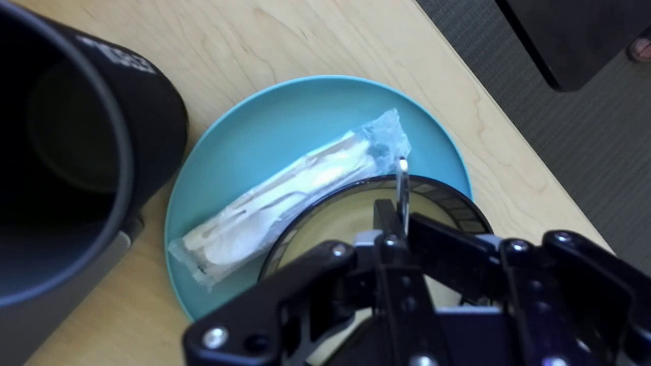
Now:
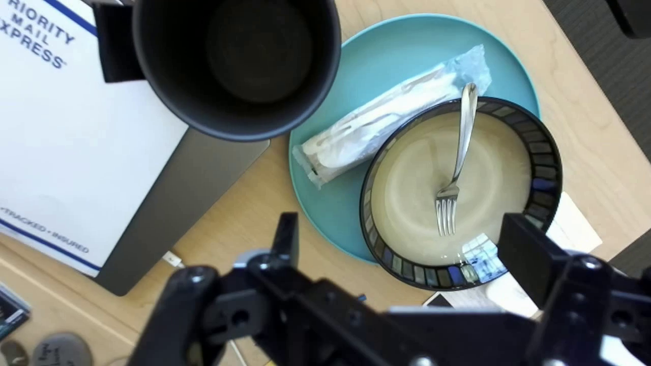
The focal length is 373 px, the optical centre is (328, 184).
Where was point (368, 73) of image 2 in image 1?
[263, 146]
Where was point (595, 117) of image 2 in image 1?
[531, 180]
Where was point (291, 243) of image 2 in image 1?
on the gripper
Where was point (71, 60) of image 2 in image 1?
out of view
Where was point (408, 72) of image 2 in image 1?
[312, 142]
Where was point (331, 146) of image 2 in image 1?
[222, 236]
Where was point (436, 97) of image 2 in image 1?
[347, 170]
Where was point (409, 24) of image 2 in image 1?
[306, 87]
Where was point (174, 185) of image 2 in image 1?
hidden
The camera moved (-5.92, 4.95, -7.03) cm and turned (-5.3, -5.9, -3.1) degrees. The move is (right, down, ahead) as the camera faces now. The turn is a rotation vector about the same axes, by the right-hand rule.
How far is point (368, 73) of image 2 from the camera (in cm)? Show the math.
Same point in image 1: (263, 146)
Lens distortion: small
Corrected for the turn = (263, 146) rotated by (5.3, 5.9, 3.1) degrees = (304, 109)
Parallax in x = 304 - 368 = -64 px
Pixels from centre = 304 - 328 = -24 px
Depth = (focal length * move right - pixels from centre * move ahead) / parallax = (373 * (-5.92) - (-24) * (-7.03)) / (-64) = (-2208.16 - 168.72) / (-64) = -2376.88 / (-64) = 37.1 cm
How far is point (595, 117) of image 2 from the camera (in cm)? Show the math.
Same point in image 1: (531, 180)
Lens distortion: small
Corrected for the turn = (531, 180) rotated by (5.3, 5.9, 3.1) degrees = (586, 157)
Parallax in y = 157 - 117 = 40 px
Pixels from centre = 157 - 184 = -27 px
Depth = (focal length * move down - pixels from centre * move ahead) / parallax = (373 * 4.95 - (-27) * (-7.03)) / 40 = (1846.35 - 189.81) / 40 = 1656.54 / 40 = 41.4 cm
